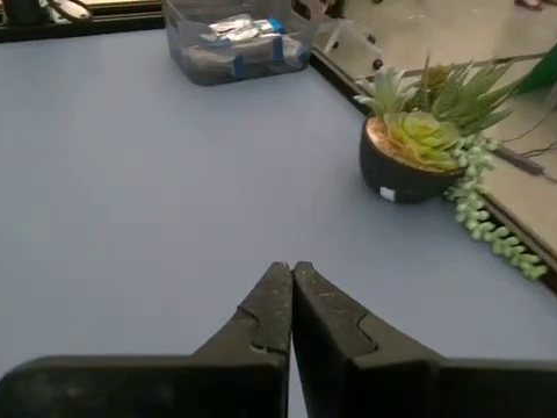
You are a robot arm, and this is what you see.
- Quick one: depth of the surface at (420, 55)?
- Roughly 2659 millimetres.
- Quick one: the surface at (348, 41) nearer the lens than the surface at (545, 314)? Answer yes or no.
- No.
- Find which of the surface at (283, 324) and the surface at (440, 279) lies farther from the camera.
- The surface at (440, 279).
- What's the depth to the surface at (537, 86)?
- Roughly 2376 millimetres.
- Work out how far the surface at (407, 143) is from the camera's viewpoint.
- Roughly 315 millimetres.
